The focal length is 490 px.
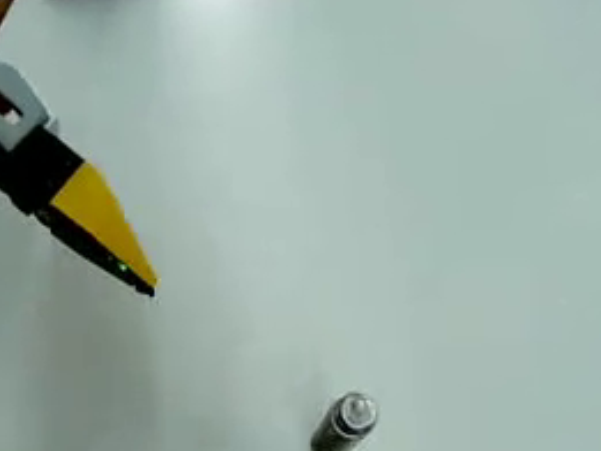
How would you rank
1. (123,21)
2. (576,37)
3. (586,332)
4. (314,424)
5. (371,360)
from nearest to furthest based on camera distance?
(314,424)
(371,360)
(586,332)
(123,21)
(576,37)

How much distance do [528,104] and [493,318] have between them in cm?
20.7

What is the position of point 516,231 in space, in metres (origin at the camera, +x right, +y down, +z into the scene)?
(0.130, 0.001, 0.273)

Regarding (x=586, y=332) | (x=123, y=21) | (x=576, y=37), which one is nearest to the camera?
(x=586, y=332)

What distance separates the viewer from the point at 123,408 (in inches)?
7.44

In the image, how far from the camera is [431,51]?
378mm

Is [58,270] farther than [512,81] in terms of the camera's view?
No

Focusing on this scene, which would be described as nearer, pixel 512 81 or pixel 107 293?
pixel 107 293

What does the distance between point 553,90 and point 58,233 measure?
0.400 metres

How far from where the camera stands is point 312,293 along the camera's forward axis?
0.766ft

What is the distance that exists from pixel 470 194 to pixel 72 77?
11.25 inches

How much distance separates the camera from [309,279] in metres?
0.238

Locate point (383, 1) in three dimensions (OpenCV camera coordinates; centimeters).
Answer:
(7.9, -21.5, 42.5)

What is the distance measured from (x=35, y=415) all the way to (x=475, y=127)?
320 mm

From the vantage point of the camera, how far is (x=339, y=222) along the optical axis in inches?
10.28

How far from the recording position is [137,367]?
0.201 meters

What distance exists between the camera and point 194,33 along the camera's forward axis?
0.360 meters

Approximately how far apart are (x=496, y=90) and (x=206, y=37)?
9.09 inches

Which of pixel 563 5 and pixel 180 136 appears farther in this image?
pixel 563 5

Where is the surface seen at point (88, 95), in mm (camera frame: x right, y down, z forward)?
(-145, -93, 306)

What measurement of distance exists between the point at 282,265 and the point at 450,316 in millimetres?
89

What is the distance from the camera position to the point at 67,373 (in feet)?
0.638

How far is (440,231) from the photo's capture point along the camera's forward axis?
0.871ft
